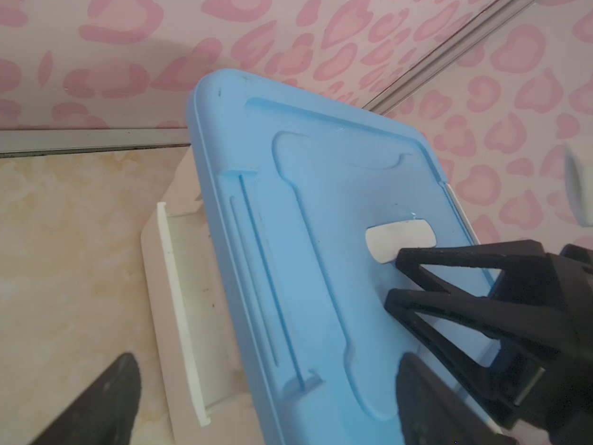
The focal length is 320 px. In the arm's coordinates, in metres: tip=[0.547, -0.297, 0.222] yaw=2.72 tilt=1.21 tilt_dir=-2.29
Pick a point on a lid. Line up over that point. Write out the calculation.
Lid: pixel (314, 210)
Where the gripper would land: (82, 417)
Offset right in the image ≈ 0.059 m
Offset up in the image ≈ 0.089 m
Image right, in the arm's axes = (cos(yaw), sin(yaw)) = (cos(2.72), sin(2.72)) = (-0.912, 0.409)
Image up, in the arm's axes = (-sin(yaw), cos(yaw)) = (-0.409, -0.912)
Move = offset right * image right + offset up * image up = 0.059 * (-0.912, 0.409) + 0.089 * (-0.409, -0.912) = (-0.090, -0.057) m
New position = tip + move = (0.547, -0.297) + (-0.090, -0.057) = (0.457, -0.354) m
Length of the move = sqrt((-0.090)^2 + (-0.057)^2) = 0.107 m
Already lined up (within 0.02 m)? 0.107 >= 0.02, so no
